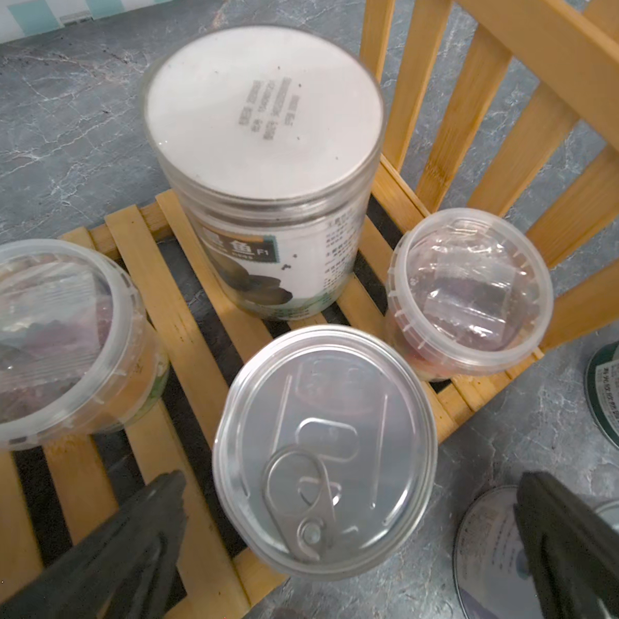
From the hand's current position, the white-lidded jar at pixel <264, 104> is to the left.
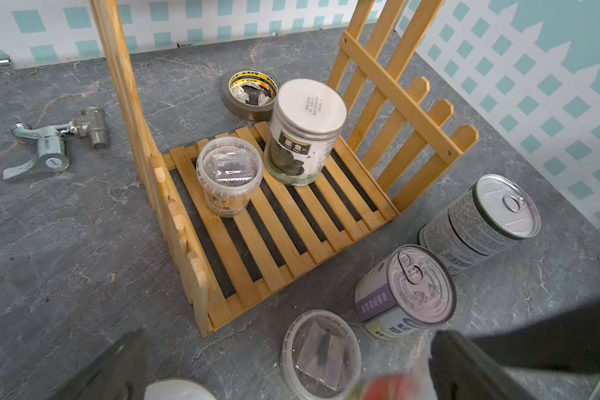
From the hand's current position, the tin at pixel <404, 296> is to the right.
